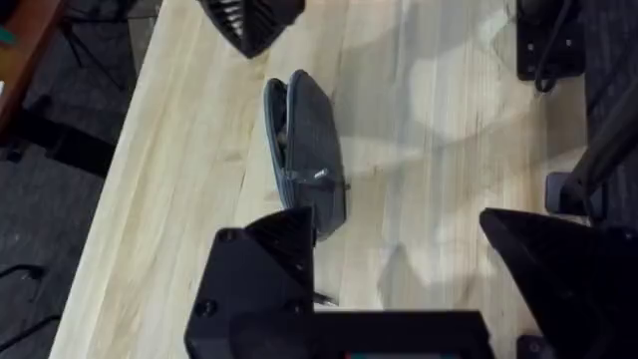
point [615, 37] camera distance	1203 mm
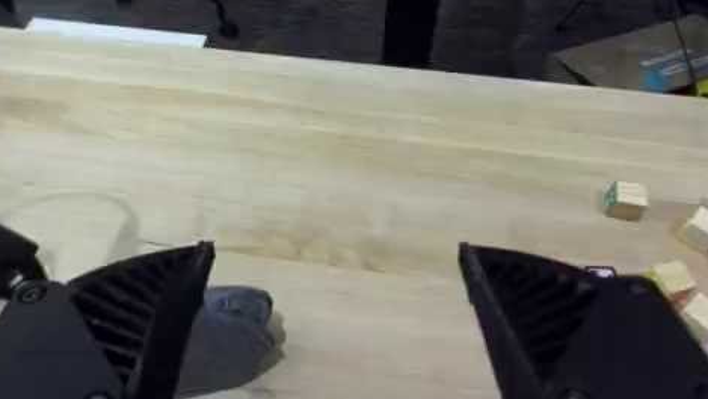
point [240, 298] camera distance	462 mm
